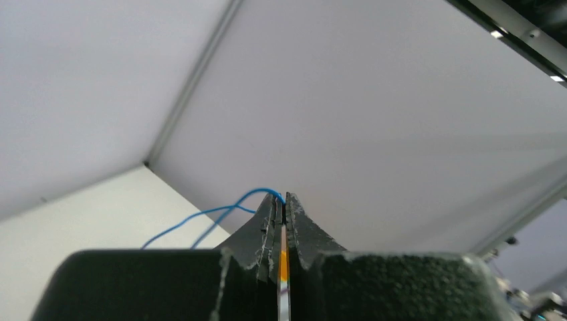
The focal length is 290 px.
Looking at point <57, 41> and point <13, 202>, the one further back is point <13, 202>.
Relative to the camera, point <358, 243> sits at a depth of 92.4 centimeters.
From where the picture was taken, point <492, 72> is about 70.7 centimeters away.
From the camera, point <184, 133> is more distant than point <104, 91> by 31.5 centimeters.
